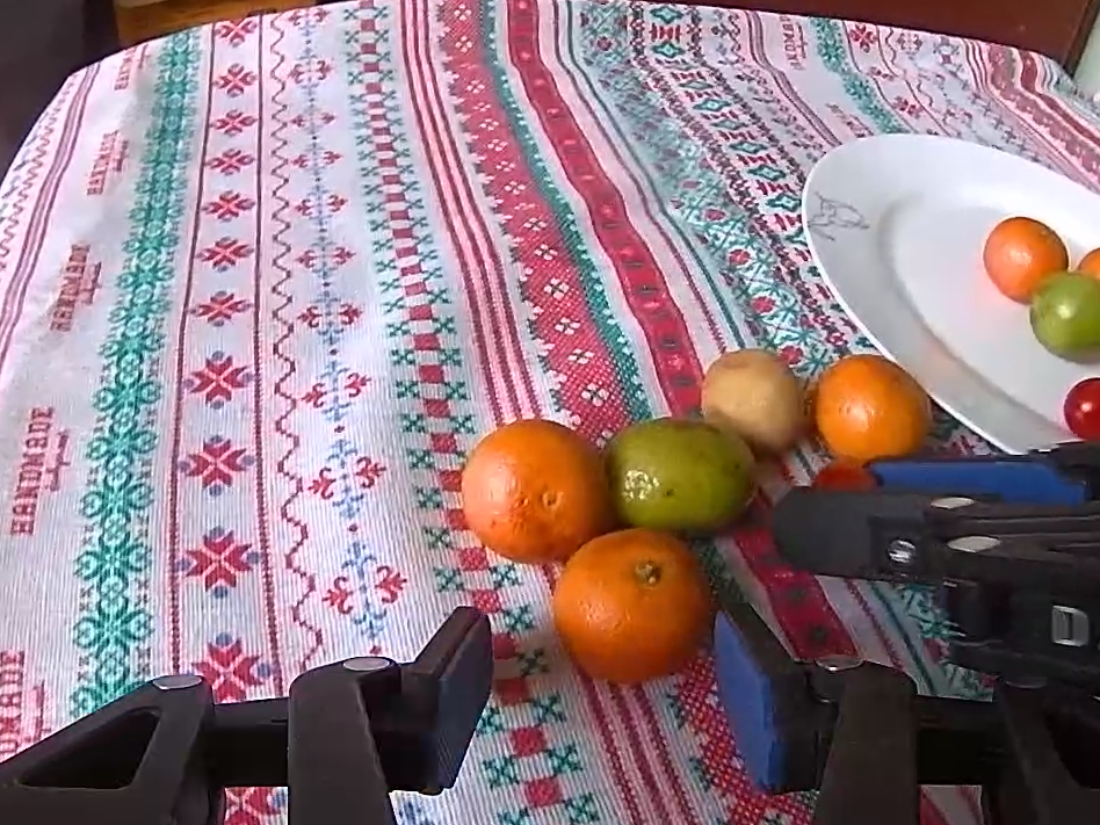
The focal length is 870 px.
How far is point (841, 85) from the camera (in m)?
0.395
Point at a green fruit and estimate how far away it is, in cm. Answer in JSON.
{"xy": [679, 473], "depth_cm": 19.0}
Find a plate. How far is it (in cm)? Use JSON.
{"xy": [898, 211], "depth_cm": 31.1}
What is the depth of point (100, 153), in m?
0.272
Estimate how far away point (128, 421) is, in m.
0.197
